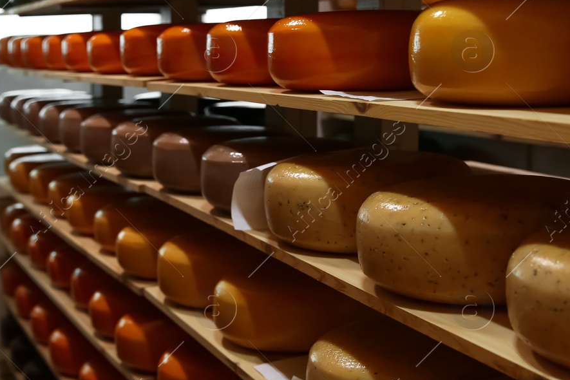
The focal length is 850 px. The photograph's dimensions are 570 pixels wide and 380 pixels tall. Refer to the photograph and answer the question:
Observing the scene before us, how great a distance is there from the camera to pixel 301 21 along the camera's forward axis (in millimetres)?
1593

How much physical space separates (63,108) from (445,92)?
9.03 feet

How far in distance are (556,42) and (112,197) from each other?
228 cm

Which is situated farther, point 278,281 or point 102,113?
point 102,113

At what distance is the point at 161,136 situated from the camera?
2.38 m

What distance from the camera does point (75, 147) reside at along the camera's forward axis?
134 inches

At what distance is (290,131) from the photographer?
2.52 m

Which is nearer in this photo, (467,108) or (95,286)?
(467,108)

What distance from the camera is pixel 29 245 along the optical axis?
13.1ft

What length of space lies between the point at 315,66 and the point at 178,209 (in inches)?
50.5

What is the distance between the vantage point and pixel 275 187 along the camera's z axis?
165cm

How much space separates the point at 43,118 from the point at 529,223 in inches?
115

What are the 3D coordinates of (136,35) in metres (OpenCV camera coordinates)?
(-0.45, -0.47, 2.59)

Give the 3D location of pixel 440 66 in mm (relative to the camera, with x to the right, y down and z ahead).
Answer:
(214, -170, 1160)

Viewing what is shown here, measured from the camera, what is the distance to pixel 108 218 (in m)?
2.84

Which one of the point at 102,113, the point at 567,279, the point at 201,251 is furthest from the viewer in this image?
the point at 102,113

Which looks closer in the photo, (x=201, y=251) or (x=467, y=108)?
(x=467, y=108)

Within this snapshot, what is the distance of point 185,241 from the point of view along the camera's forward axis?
2.31 m

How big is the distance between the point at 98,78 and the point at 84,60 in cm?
31

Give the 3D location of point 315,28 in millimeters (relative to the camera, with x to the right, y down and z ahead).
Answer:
(56, -297, 1561)

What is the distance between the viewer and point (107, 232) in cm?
283

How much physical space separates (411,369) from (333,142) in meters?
0.80

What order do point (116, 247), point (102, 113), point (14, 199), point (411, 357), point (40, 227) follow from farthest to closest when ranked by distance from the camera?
point (14, 199) > point (40, 227) > point (102, 113) > point (116, 247) > point (411, 357)
